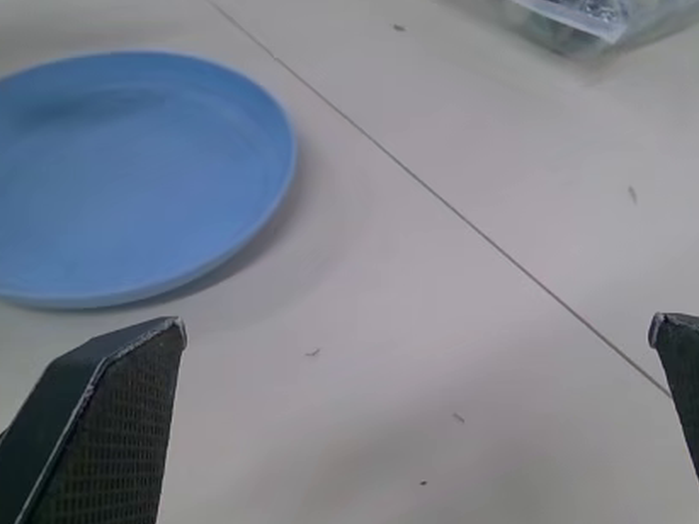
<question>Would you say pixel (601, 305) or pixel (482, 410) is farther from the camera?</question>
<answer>Pixel (601, 305)</answer>
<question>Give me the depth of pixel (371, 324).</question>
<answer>30.0 cm</answer>
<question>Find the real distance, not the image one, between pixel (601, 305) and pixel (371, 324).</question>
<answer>11.1 cm</answer>
